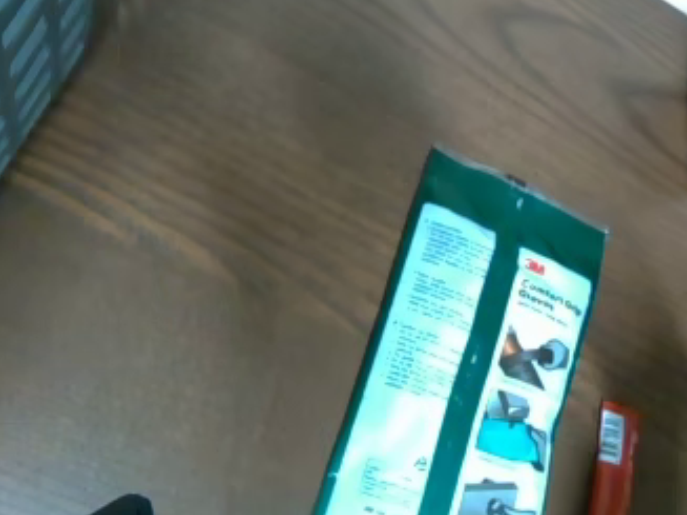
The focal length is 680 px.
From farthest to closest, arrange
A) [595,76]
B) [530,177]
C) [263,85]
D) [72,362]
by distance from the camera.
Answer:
[595,76], [530,177], [263,85], [72,362]

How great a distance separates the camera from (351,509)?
366 millimetres

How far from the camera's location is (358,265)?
412 millimetres

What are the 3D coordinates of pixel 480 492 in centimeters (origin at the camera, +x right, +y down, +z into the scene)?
(7.9, 13.7, 38.3)

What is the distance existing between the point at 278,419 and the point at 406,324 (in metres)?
0.090

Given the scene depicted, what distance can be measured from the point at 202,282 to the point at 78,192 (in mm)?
79

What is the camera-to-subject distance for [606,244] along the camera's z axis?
0.460 meters

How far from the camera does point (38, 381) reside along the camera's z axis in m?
0.355

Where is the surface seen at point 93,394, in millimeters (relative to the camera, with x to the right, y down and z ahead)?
(-125, 70, 360)

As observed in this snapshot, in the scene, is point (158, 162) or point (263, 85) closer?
point (158, 162)

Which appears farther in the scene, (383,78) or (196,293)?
(383,78)

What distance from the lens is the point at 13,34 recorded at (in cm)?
28.4

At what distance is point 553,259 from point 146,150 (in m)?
0.257

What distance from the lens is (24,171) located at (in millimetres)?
378

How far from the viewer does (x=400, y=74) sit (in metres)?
0.450

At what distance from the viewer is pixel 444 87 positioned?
45.7cm

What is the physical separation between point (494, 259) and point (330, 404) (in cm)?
13.7

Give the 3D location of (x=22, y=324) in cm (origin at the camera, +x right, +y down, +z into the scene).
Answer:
(-15.9, 3.4, 36.0)

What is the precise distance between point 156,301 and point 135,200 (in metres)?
0.057

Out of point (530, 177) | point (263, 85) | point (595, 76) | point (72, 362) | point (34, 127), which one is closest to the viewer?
point (72, 362)

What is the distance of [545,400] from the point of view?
1.337 ft

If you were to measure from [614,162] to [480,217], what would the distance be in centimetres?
12.6
